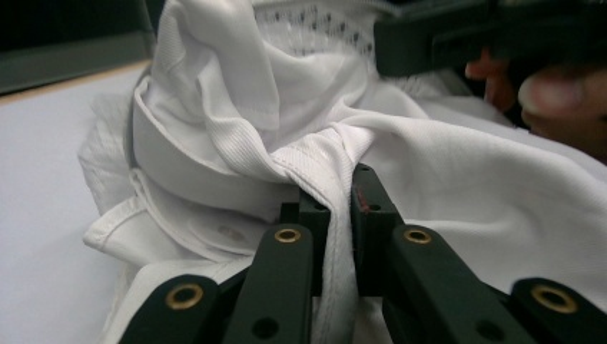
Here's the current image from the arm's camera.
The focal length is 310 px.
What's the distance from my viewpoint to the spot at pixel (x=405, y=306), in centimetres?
6.8
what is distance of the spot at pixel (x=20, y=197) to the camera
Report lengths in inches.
9.4
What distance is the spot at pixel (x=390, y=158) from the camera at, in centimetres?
11.4
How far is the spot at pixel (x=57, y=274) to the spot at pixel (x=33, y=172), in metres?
0.124
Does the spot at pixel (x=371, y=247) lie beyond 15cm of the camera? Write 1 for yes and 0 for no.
0
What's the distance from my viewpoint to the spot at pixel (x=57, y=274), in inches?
7.4
